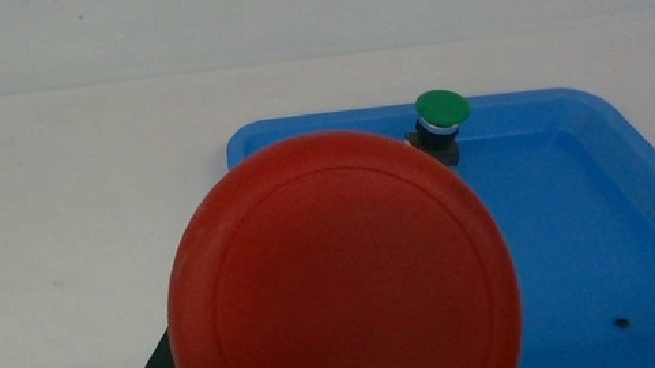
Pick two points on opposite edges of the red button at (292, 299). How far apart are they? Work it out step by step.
True size ≈ 4.0 cm
Opposite edges: (169, 299), (520, 299)
Size in pixels = 520 - 169 = 351 px
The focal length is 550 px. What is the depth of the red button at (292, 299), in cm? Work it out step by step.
Depth = focal length × true size / size in pixels = 550 × 4.0 / 351 = 6.3 cm
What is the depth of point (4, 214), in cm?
45.0
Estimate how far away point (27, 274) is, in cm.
40.4
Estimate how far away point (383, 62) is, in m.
0.589
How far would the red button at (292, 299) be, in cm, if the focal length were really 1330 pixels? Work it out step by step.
Depth = focal length × true size / size in pixels = 1330 × 4.0 / 351 = 15.2 cm
